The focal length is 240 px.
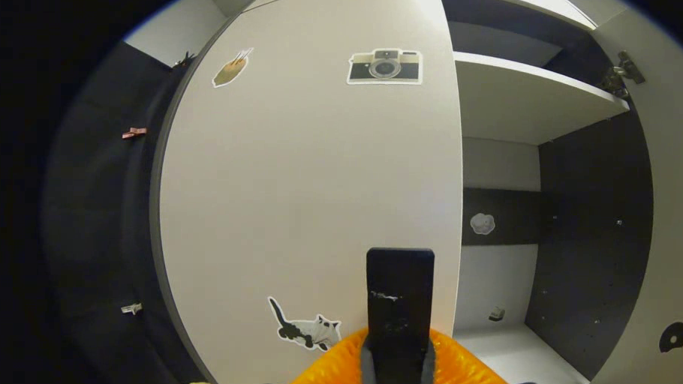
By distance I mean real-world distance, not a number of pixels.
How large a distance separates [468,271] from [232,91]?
49.7 centimetres

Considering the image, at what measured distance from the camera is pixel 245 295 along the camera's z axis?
159 mm

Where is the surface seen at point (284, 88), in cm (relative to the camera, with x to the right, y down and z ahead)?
(-4.6, -8.8, 16.4)

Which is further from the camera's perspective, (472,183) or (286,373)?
(472,183)

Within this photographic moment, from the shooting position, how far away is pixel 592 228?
198 millimetres

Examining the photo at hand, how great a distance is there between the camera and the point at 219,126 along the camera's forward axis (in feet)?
0.57

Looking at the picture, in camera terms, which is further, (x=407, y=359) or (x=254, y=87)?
(x=254, y=87)

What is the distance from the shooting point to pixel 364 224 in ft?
0.46

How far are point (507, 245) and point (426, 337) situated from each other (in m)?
0.41

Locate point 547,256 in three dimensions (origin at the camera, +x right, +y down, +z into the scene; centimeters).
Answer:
(38.8, 13.0, 31.6)

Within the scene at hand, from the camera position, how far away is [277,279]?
153mm

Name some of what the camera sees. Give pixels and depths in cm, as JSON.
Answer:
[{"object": "pale shelf", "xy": [525, 101], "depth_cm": 21.7}]

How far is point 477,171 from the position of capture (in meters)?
0.41

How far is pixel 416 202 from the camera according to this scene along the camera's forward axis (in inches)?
5.30

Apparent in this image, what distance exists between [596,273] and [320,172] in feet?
1.26

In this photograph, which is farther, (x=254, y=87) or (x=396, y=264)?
(x=254, y=87)

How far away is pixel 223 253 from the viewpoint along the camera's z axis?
0.17 meters

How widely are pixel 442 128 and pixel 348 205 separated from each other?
79 mm
